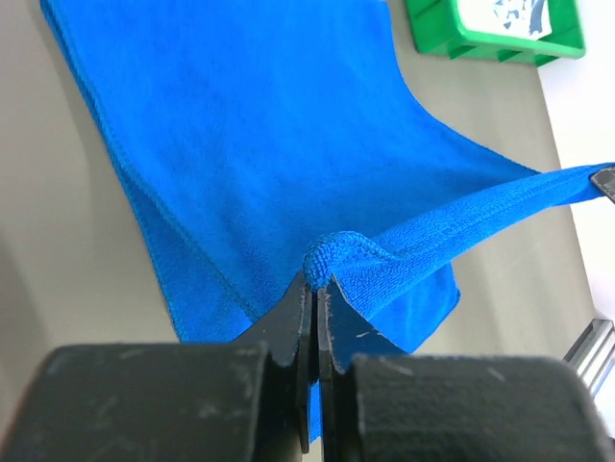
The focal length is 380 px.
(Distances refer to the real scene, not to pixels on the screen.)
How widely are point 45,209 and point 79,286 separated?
47 mm

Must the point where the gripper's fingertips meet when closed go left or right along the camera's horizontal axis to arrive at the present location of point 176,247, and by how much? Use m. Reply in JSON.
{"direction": "left", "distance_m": 0.089}

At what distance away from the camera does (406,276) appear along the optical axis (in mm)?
164

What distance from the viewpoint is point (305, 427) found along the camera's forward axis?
65 millimetres

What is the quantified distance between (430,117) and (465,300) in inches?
8.29

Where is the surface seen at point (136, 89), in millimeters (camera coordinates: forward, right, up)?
(236, -111, 90)

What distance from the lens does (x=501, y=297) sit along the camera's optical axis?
48.0 centimetres

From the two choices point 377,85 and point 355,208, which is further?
point 377,85

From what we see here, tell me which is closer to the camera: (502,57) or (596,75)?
(502,57)

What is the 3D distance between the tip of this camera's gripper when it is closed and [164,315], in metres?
0.136

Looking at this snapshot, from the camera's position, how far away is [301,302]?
108 mm

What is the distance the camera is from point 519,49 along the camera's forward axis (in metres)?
0.455

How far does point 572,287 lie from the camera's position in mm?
618

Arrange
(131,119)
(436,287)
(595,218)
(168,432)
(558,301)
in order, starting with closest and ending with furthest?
(168,432), (131,119), (436,287), (558,301), (595,218)

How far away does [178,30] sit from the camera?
25.5 cm

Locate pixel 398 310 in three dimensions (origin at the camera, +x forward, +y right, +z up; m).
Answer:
(0.355, 0.081, -0.074)

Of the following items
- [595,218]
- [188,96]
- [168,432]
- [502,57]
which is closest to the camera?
[168,432]

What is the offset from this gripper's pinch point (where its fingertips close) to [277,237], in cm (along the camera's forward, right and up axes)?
(12.1, -2.6, 1.5)

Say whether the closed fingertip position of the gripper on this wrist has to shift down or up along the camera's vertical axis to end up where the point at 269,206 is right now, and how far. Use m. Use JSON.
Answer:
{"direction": "up", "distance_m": 0.038}

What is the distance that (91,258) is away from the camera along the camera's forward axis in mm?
219

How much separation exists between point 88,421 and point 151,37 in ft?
0.895

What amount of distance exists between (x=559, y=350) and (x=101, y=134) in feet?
2.147

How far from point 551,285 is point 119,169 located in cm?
60.4

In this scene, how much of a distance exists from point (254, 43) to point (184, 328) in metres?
0.216

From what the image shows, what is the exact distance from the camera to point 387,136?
36.1 cm

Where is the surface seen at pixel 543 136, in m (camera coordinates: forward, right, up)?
(0.611, 0.380, 0.157)

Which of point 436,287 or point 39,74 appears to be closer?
point 39,74
